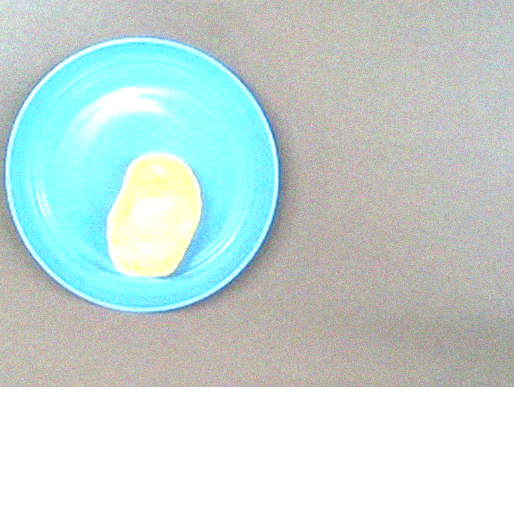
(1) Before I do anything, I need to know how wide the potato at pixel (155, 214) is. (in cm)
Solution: 6.0cm.
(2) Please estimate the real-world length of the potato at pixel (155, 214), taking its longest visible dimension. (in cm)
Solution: 8.9cm.
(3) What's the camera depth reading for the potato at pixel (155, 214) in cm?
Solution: 51.1cm.
